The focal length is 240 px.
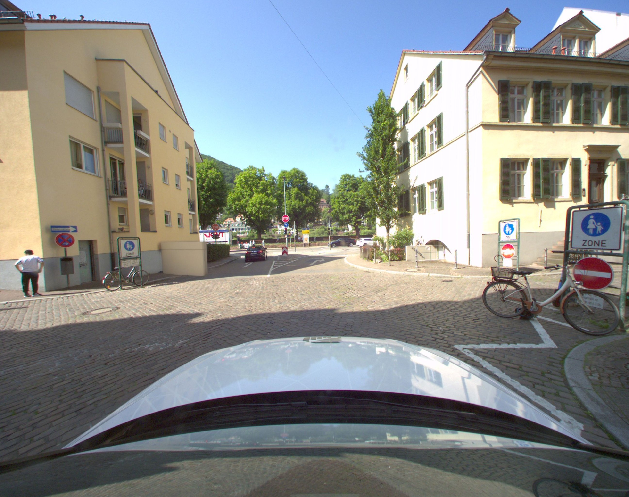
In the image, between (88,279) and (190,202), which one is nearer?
(88,279)

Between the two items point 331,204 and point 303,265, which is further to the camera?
point 331,204

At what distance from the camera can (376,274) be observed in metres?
10.6

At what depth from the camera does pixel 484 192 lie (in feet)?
34.9

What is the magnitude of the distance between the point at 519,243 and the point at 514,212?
144 centimetres

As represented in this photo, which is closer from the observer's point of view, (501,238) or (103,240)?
(501,238)

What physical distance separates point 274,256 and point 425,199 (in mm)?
16604

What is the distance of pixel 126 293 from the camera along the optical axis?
28.1 feet

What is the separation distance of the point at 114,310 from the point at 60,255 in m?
6.98

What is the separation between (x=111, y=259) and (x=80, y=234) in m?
2.19

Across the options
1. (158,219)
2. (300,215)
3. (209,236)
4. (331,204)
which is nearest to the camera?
(158,219)

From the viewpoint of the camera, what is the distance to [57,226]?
949 centimetres

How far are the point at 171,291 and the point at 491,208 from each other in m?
13.6

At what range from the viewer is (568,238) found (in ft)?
15.5

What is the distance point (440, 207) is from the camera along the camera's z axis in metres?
13.5

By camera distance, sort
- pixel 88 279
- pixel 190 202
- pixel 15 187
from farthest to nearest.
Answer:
pixel 190 202 > pixel 88 279 > pixel 15 187

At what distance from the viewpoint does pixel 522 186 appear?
1128 cm

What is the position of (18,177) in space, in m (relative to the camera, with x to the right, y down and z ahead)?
(-11.48, -2.64, 9.00)

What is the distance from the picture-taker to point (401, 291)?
6897mm

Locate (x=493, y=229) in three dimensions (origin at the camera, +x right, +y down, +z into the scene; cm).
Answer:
(800, -78, 1076)

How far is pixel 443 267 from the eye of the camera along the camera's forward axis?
10.9 m

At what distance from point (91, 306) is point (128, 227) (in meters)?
8.89

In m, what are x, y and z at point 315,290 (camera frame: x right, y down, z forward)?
(-0.12, 1.34, 7.42)
